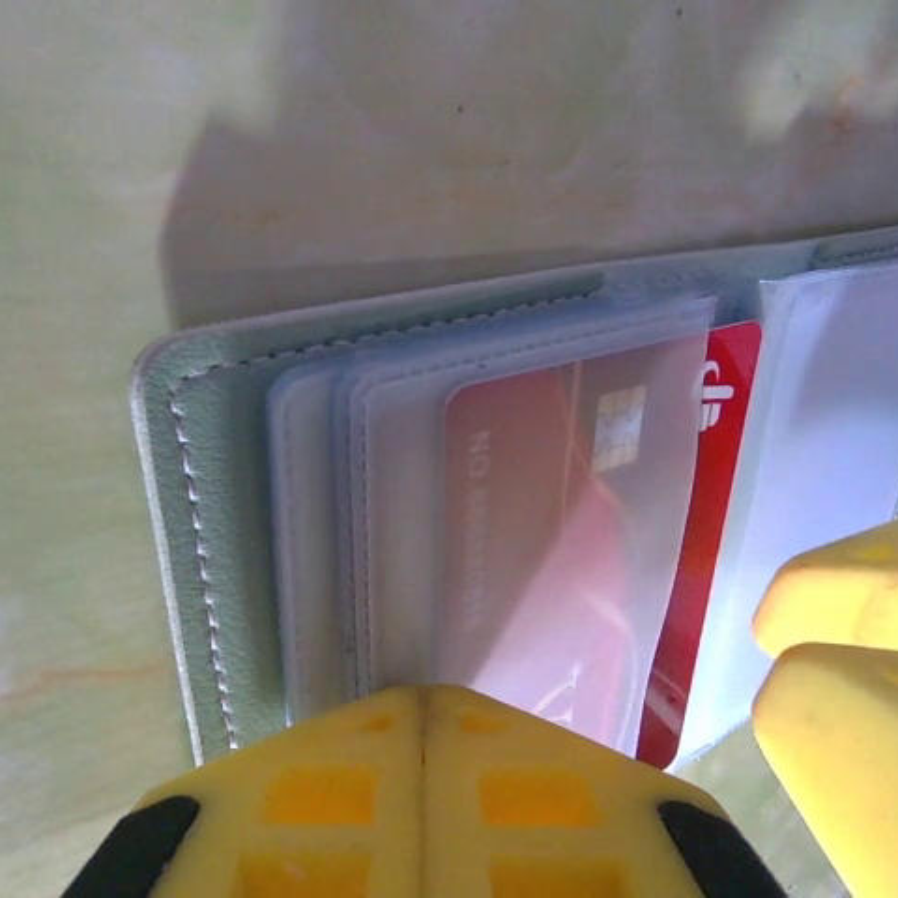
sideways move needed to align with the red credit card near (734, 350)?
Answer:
right: 4.3 centimetres
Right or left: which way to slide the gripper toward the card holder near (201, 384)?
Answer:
left
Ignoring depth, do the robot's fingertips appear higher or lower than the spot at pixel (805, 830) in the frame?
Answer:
higher
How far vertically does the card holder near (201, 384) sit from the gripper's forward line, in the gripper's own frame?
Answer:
up: 4.3 centimetres
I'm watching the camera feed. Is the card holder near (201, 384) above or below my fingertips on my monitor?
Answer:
above
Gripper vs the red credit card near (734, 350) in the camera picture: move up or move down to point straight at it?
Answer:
up
